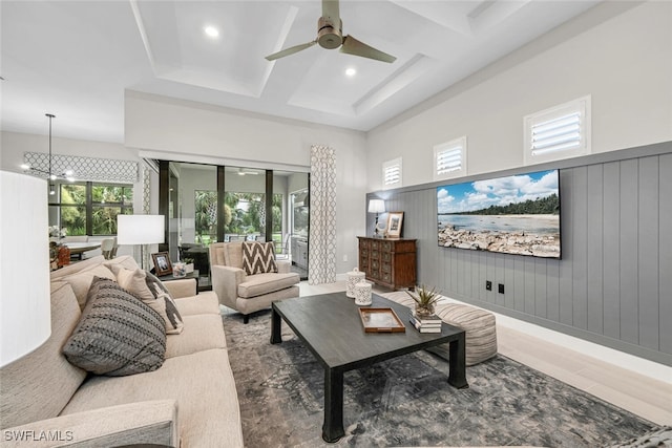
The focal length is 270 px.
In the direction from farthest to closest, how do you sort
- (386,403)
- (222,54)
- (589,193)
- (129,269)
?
(222,54)
(589,193)
(129,269)
(386,403)

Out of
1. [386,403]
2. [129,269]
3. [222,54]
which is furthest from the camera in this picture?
[222,54]

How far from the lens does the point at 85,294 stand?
4.76ft

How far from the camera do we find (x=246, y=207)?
503 cm

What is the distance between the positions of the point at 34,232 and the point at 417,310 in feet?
6.41

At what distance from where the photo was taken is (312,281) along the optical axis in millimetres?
5148

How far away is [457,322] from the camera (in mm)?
2193

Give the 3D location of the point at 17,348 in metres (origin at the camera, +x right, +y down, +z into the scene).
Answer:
(-0.62, 0.24, 0.54)

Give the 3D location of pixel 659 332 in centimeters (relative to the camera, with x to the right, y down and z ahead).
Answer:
(251, 84, 213)

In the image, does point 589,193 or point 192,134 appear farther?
point 192,134

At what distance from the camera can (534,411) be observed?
1.68 metres

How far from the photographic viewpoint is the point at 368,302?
95.7 inches

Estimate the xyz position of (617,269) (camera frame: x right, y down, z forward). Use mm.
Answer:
(2412, 386, 2350)

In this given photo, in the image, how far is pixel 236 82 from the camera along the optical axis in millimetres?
4008

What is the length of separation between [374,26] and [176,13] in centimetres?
199

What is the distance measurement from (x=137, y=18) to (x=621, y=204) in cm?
459

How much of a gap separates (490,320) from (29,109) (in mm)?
6939

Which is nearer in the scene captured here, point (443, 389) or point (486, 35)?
point (443, 389)

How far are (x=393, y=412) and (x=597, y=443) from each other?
1049mm

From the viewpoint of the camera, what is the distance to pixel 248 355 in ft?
7.82

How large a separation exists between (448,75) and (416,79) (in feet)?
1.33

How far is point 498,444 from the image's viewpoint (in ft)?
4.73

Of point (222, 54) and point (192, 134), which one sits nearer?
point (222, 54)
